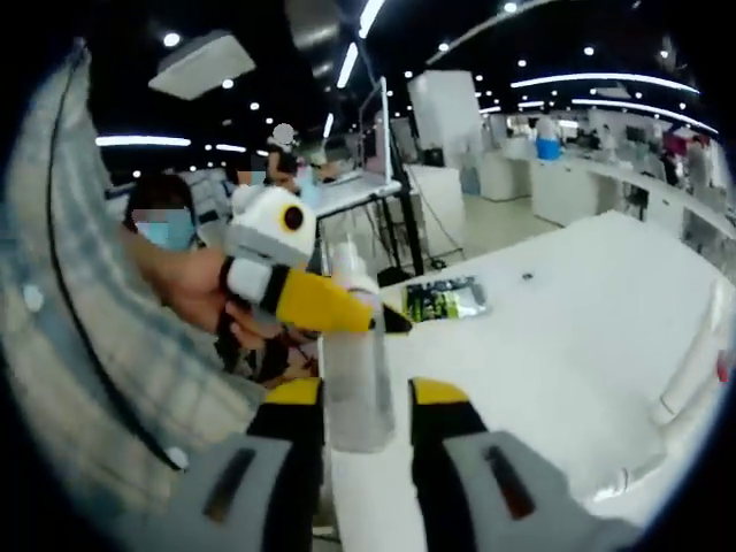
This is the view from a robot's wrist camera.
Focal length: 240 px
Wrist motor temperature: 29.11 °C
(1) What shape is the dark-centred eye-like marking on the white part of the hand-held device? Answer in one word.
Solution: Round
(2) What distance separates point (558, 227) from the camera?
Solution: Roughly 2.02 metres.
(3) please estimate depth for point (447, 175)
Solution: Roughly 1.74 metres.
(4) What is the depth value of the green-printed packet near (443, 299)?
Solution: Roughly 0.41 metres.
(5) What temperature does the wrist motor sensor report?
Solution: 29.11 °C
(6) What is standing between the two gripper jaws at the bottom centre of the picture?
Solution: It is a clear, translucent bottle with a narrow top.
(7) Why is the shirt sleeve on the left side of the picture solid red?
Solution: It isn't solid red; it has a pale plaid pattern with bluish lines.
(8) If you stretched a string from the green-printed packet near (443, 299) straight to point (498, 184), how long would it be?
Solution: Roughly 3.37 metres.
